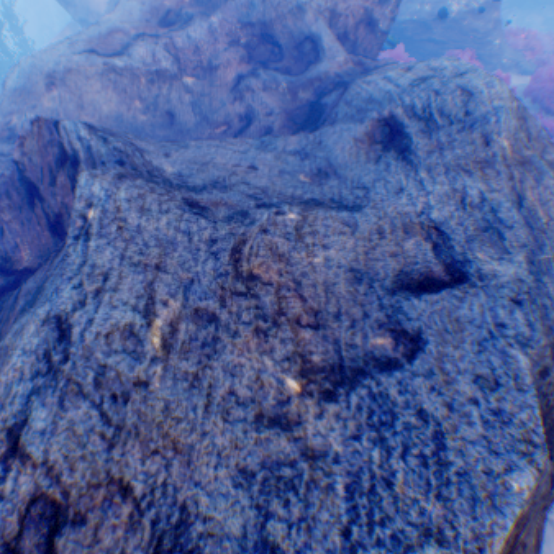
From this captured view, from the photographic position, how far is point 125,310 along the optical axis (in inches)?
138

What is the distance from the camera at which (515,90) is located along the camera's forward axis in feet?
36.4

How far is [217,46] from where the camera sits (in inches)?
332

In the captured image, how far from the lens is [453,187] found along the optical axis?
4445 mm

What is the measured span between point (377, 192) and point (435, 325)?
4.86ft

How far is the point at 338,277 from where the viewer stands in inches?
154

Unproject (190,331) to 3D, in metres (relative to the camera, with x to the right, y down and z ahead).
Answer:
(-0.58, 0.36, 3.46)

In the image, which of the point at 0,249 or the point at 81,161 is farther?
the point at 0,249

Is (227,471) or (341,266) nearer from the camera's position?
(227,471)

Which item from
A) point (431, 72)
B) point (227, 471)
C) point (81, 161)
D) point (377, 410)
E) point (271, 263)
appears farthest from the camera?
point (431, 72)

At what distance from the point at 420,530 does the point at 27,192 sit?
17.0 ft

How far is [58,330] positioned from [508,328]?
2.91 m

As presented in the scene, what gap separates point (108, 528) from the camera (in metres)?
2.76

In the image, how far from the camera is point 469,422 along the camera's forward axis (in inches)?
121

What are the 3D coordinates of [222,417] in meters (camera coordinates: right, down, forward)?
(-0.34, 0.83, 3.14)

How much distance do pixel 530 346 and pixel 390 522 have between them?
149 cm

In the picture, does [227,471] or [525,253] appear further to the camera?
[525,253]

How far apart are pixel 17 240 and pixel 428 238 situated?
4491mm

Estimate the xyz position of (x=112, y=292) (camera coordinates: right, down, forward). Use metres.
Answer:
(-1.16, 0.11, 3.57)

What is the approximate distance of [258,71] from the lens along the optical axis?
824cm

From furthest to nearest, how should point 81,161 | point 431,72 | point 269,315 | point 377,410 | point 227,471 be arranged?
point 431,72 → point 81,161 → point 269,315 → point 377,410 → point 227,471

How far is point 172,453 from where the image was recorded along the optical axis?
9.84 feet

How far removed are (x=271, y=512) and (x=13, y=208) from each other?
15.5ft
